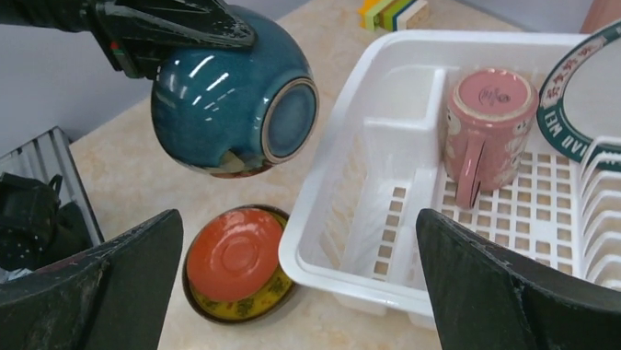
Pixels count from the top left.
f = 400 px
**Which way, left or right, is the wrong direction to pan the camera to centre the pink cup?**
Left.

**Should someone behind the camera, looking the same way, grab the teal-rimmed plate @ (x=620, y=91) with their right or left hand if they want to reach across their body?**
Left.

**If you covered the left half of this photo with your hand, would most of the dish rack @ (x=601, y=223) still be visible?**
Yes.

